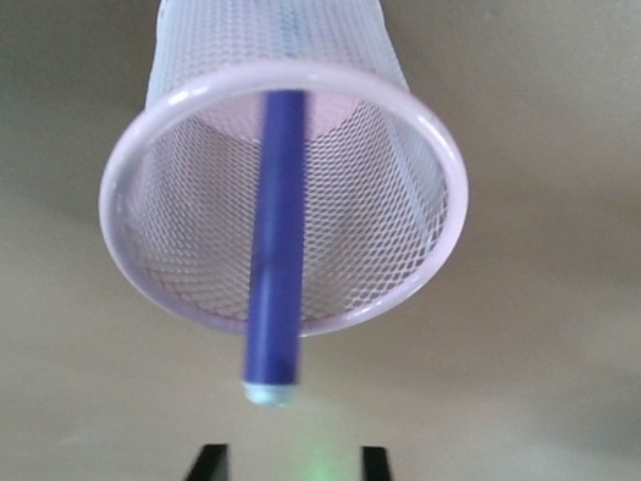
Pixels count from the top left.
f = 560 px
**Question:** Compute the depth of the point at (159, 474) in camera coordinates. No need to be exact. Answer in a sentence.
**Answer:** I'd say 0.45 meters.

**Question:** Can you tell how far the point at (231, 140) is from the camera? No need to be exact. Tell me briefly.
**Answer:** Close to 0.22 meters.

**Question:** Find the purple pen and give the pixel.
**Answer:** (277, 239)

